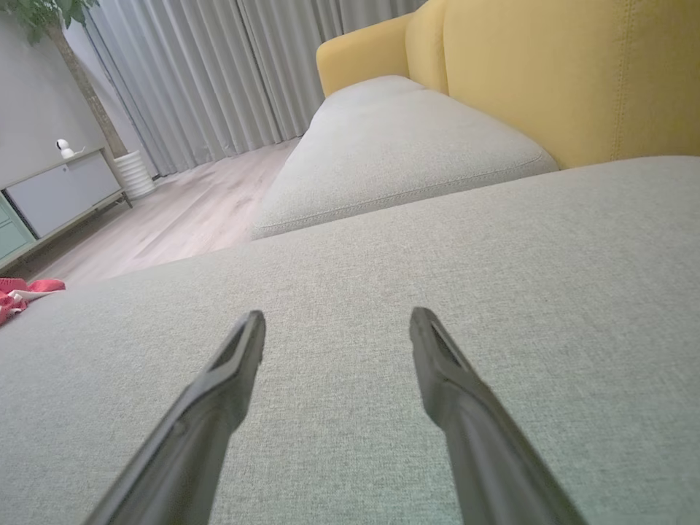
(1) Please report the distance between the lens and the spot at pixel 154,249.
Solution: 180.2 centimeters
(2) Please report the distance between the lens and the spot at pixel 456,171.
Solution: 60.2 centimeters
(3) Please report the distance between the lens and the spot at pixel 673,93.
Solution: 47.2 centimeters
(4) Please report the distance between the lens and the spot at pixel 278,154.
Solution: 310.3 centimeters
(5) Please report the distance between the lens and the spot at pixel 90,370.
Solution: 28.3 centimeters
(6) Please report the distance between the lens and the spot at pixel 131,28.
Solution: 328.4 centimeters
